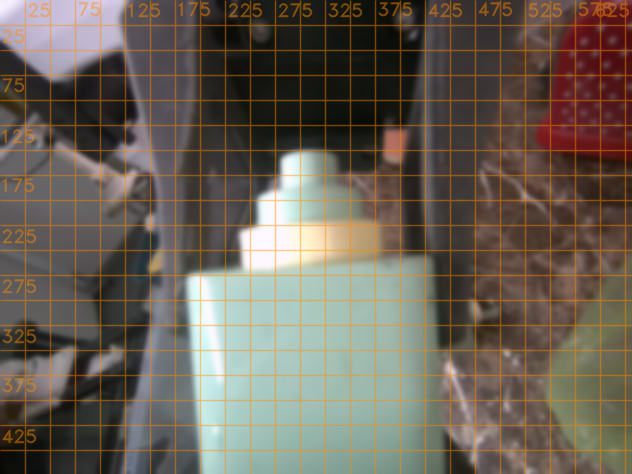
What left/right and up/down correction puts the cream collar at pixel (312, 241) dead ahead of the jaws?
0.1 in left / 2.6 in up

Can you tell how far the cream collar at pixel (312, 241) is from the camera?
2.4 in

